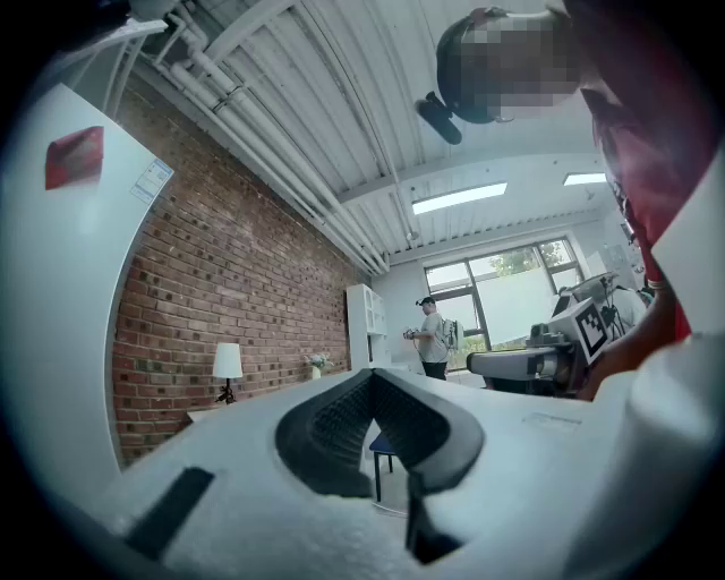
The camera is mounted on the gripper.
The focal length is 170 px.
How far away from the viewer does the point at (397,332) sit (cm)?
319

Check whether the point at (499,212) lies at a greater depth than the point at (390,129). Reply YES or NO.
YES

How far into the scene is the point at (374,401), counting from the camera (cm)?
10

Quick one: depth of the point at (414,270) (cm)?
346

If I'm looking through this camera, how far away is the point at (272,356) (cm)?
113

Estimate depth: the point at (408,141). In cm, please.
148

